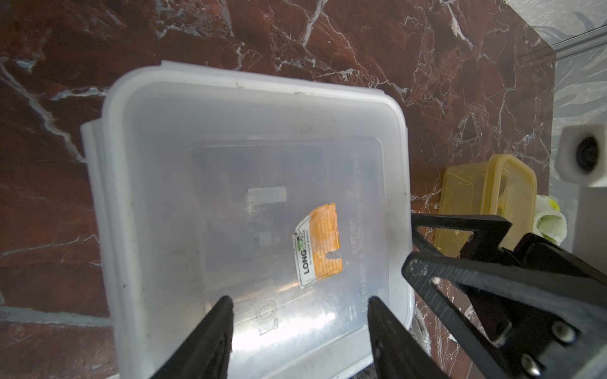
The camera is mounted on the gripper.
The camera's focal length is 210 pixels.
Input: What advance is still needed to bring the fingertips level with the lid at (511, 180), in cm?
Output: 19.5
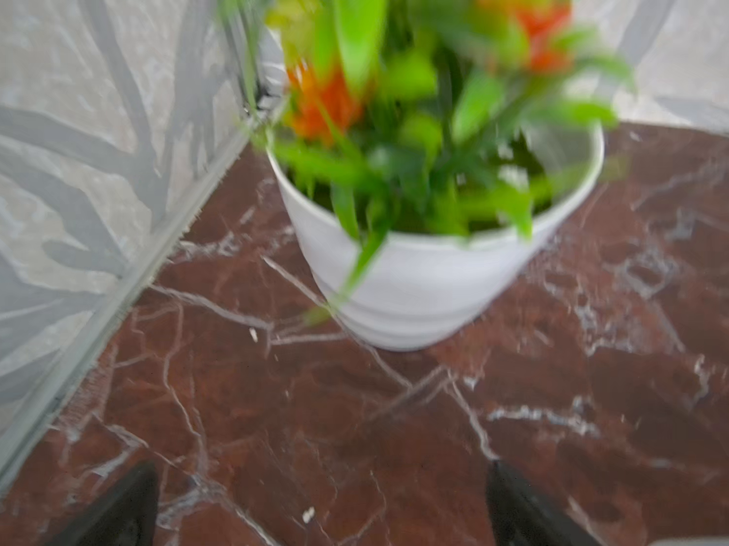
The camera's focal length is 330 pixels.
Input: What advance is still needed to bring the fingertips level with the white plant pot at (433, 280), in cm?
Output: 4.2
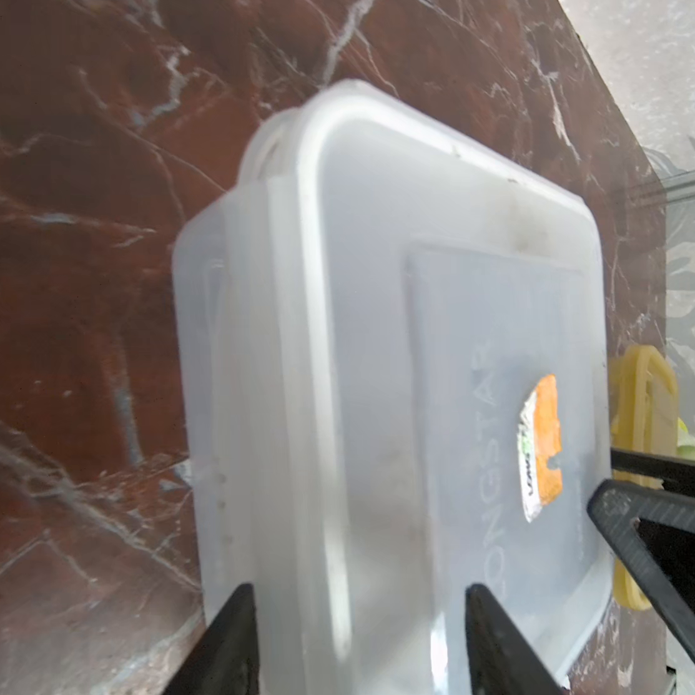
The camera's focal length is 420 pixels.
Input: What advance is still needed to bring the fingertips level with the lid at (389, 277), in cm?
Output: 2.9
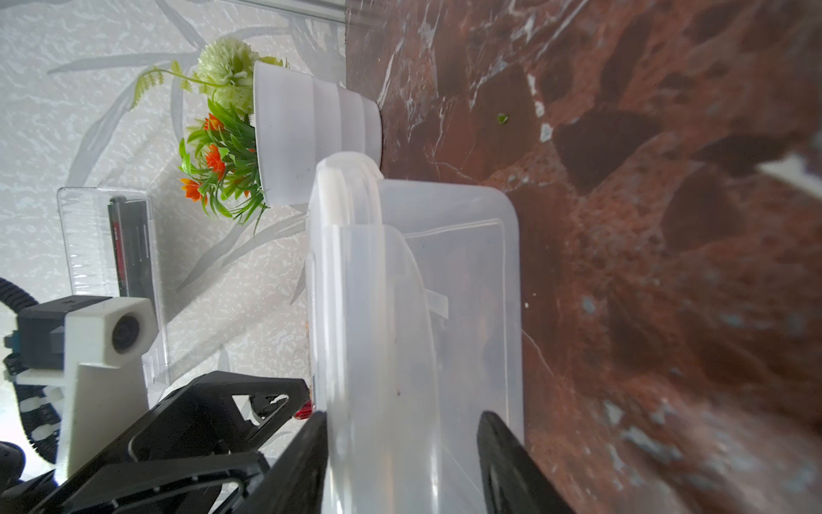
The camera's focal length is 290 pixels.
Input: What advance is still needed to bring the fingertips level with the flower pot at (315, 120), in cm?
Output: 22.2
